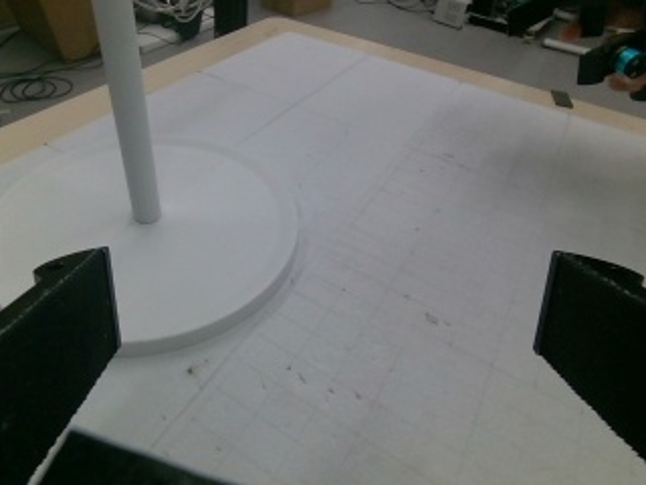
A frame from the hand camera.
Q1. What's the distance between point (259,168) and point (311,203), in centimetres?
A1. 5.2 cm

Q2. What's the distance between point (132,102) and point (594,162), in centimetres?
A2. 42.8 cm

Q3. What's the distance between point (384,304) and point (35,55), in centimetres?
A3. 230.5 cm

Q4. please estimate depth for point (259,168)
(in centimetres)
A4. 34.9 cm

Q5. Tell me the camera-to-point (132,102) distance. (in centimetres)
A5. 23.3 cm

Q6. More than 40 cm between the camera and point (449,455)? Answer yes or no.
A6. No

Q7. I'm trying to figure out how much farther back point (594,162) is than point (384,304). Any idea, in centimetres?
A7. 17.1 cm

